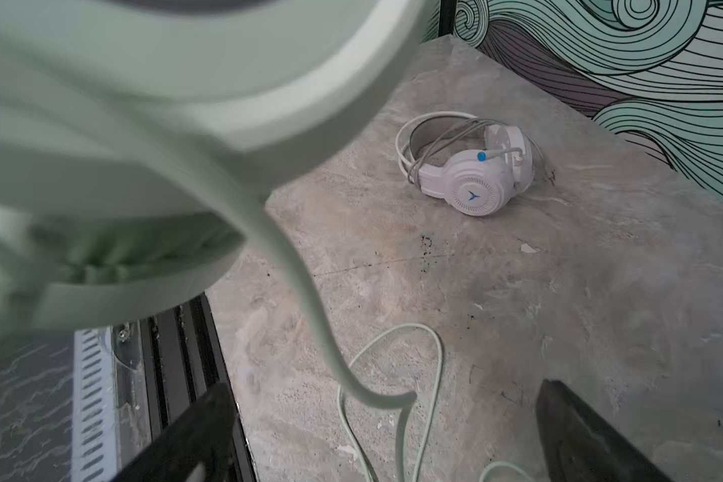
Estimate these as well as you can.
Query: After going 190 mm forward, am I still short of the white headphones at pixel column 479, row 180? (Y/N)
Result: Y
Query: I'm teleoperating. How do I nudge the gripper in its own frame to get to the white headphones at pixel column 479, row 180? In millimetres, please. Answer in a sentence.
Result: It's 130 mm right, 85 mm down and 350 mm forward in the gripper's frame.
